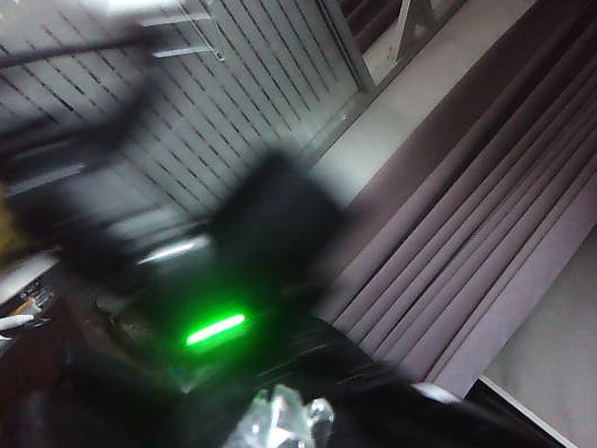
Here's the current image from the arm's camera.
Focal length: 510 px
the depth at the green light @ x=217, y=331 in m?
0.21
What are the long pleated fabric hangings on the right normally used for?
Covering windows or giving privacy
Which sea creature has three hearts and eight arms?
An octopus
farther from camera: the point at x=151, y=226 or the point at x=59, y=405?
point at x=59, y=405
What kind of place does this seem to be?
Indoors, a room with curtains and a striped glass-like panel
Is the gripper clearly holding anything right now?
Not that I can clearly see
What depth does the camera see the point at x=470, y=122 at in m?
1.56
